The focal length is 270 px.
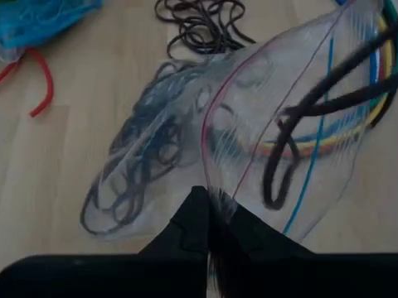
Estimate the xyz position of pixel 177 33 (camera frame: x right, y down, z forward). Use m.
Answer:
(-0.021, -0.113, 0.263)

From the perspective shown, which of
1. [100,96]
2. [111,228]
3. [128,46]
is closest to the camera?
[111,228]

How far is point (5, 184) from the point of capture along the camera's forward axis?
0.200 metres

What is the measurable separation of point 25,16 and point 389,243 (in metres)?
0.342

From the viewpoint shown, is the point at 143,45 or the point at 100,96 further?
the point at 143,45

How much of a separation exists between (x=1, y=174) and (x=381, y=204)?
11.43 inches

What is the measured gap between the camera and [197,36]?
0.858ft

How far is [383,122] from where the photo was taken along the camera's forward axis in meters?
0.226

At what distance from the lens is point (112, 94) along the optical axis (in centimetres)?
23.4

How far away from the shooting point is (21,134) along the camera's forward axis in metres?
0.218

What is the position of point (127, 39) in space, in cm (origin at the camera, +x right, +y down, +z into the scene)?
(-7.0, -10.8, 26.0)

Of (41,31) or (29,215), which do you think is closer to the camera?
(29,215)

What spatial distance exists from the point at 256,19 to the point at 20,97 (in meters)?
0.236

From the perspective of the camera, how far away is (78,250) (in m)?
0.183

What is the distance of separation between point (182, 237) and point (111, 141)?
0.550ft

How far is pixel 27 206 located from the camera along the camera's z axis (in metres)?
0.194

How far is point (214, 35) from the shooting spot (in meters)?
0.260

